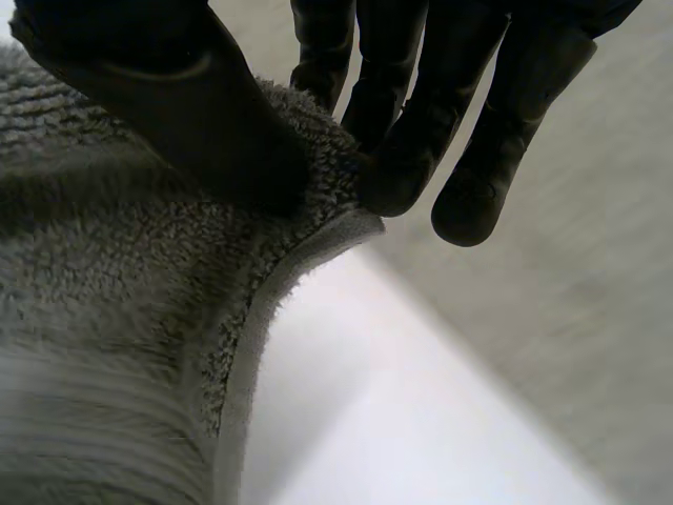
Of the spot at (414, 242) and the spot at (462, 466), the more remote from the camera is the spot at (414, 242).
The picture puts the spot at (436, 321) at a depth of 53.3 cm.
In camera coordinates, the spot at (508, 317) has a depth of 51.5 cm.
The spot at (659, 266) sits 43.7 cm from the camera.
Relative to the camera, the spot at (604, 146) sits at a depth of 44.5 cm.
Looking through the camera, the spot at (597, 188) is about 45.3 cm away.
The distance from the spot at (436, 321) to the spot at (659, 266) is 24.7 cm.
